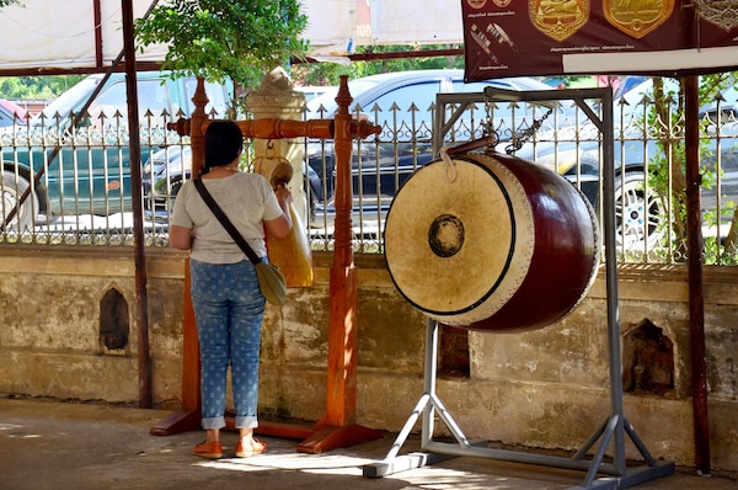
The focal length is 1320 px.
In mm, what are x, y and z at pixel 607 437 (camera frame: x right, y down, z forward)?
(1131, 915, 6248)

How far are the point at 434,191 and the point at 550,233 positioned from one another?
668 millimetres

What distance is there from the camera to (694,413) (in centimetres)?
671

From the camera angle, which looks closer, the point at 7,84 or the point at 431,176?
the point at 431,176

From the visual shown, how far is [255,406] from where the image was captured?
7112mm

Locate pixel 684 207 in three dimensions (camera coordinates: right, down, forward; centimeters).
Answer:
(180, -21, 749)

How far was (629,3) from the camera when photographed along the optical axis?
6.63 meters

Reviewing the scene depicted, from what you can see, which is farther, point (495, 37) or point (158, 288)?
point (158, 288)

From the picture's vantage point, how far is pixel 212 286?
22.8ft

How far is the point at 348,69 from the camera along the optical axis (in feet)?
67.7

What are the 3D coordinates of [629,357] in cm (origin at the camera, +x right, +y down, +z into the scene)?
(142, 61, 717)

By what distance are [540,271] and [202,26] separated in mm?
4510

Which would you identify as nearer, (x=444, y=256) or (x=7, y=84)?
(x=444, y=256)

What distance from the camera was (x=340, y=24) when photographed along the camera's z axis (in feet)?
36.1

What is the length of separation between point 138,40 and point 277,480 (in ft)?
17.0

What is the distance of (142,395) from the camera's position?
28.1ft

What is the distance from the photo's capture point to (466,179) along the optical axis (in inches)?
246

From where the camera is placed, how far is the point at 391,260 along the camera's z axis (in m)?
6.54

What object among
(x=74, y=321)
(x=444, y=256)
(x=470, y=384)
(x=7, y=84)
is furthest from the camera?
(x=7, y=84)

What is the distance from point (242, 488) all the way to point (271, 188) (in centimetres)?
156

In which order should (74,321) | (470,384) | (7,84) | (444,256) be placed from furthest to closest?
(7,84) → (74,321) → (470,384) → (444,256)

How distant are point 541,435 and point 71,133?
389 centimetres

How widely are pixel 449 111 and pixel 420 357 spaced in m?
1.59
